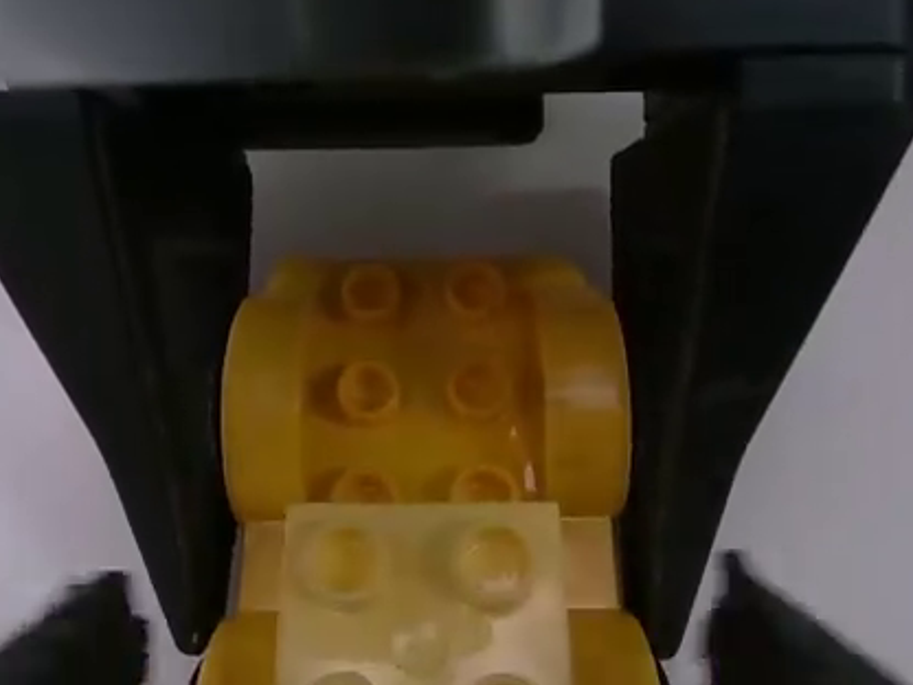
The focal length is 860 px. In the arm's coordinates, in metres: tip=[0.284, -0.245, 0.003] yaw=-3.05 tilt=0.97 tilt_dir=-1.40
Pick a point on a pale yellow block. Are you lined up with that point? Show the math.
Pale yellow block: at (429, 655)
Where the gripper would land if it went straight down: (418, 622)
Error right in the picture: about 0.002 m
Error up in the picture: about -0.004 m
Picture right, in the arm's axes = (cos(yaw), sin(yaw)) = (cos(-3.05), sin(-3.05)) = (-0.996, -0.091)
Picture up, in the arm's axes = (-sin(yaw), cos(yaw)) = (0.091, -0.996)
Move = error right * picture right + error up * picture up = 0.002 * (-0.996, -0.091) + (-0.004) * (0.091, -0.996) = (-0.002, 0.004) m
Target = tip + move = (0.284, -0.245) + (-0.002, 0.004) = (0.282, -0.241) m
Length of the move = sqrt((-0.002)^2 + 0.004^2) = 0.004 m
Lined up (within 0.02 m)? 0.004 < 0.02, so yes
